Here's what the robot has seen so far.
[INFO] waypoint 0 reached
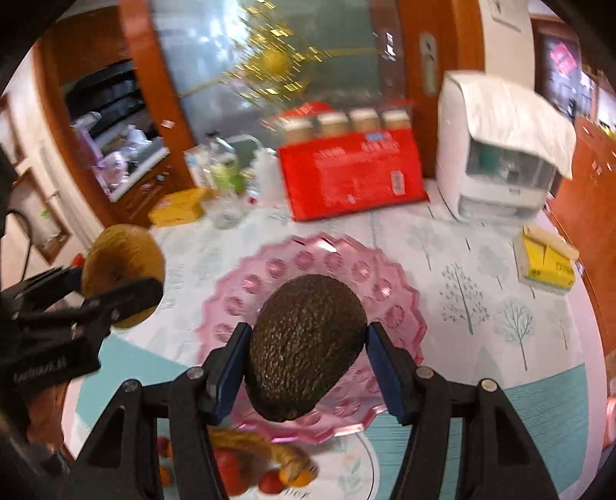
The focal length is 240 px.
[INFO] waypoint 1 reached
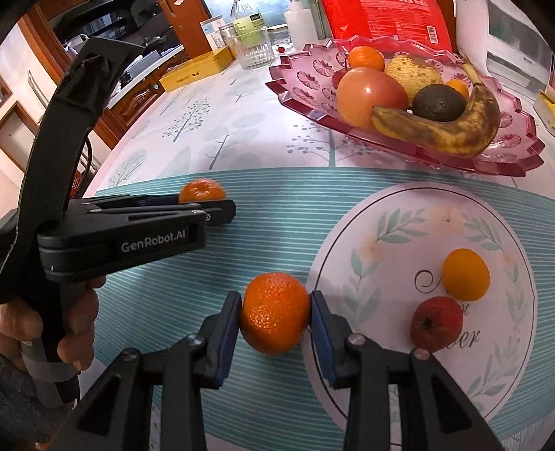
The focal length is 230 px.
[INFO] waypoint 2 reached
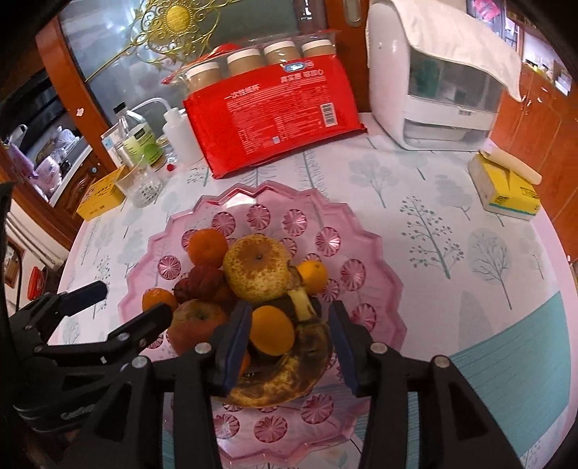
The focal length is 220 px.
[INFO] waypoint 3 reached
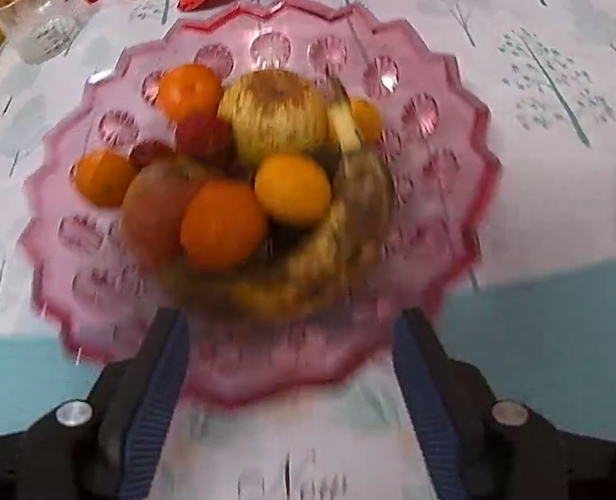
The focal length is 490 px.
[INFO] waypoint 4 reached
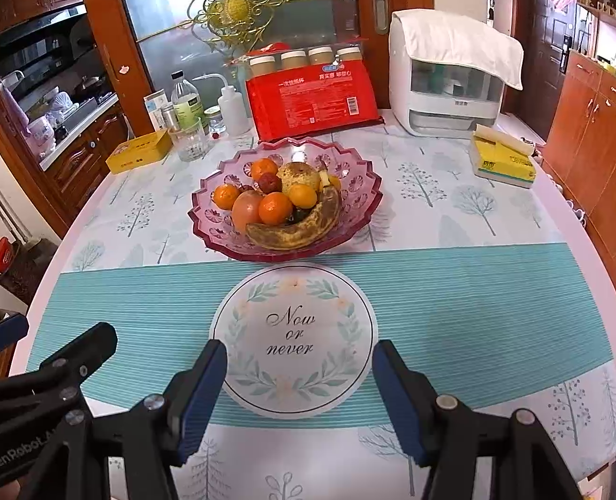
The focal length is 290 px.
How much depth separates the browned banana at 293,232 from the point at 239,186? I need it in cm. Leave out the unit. 10.4
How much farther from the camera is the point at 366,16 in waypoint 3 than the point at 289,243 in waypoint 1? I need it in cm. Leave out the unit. 13.4
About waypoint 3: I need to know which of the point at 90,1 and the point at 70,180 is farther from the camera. point at 90,1
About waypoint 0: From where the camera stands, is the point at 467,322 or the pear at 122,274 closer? pear at 122,274
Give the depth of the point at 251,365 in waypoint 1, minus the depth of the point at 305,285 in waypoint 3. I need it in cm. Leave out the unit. -11.5
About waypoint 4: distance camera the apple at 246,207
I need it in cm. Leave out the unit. 39.3
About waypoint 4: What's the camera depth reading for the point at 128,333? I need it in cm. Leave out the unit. 34.6
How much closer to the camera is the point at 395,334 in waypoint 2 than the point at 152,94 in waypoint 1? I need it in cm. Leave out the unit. 103.1
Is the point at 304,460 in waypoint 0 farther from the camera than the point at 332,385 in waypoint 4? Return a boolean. False
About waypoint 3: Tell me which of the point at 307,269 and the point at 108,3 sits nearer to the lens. point at 307,269
